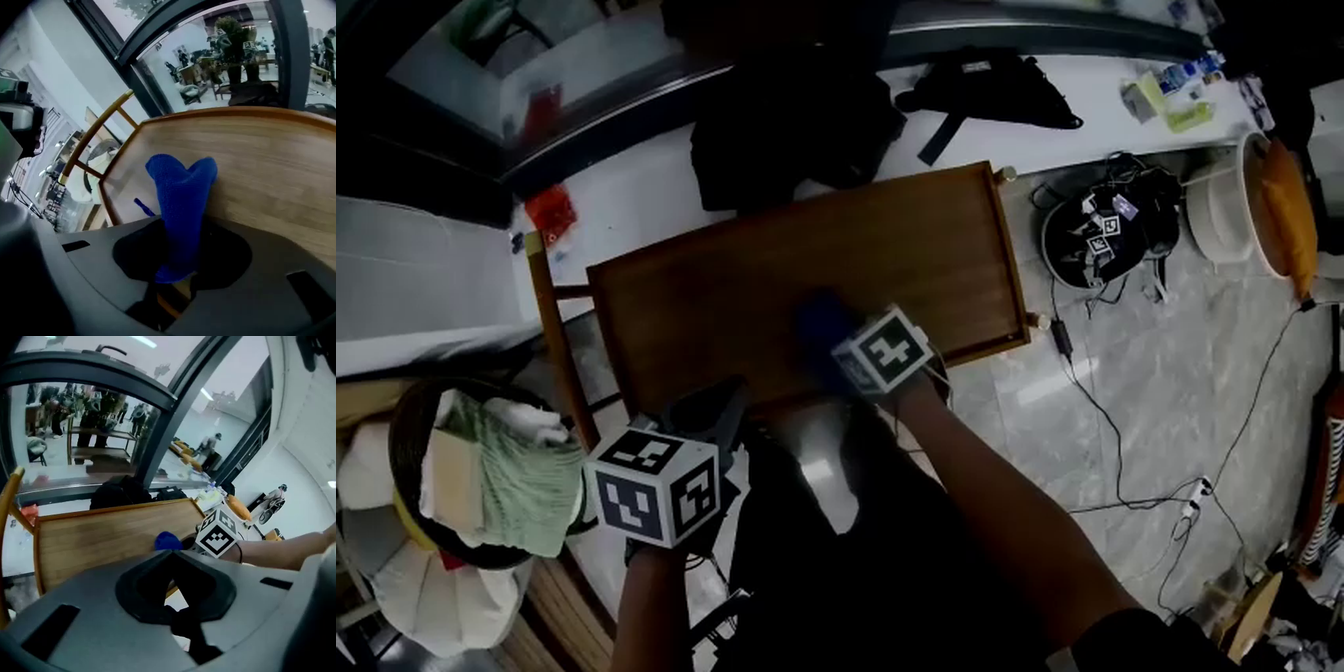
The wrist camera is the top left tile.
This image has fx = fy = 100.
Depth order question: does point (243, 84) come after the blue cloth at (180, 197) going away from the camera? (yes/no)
Yes.
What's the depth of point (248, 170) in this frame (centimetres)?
Around 9.3 cm.
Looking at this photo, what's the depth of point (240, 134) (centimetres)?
Roughly 12.1 cm from the viewpoint.
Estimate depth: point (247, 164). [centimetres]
The camera is 9.7 cm from point (247, 164).
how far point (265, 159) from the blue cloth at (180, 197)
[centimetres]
Best guess: 11.1 cm.
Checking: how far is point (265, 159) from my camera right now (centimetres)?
About 8.4 cm.
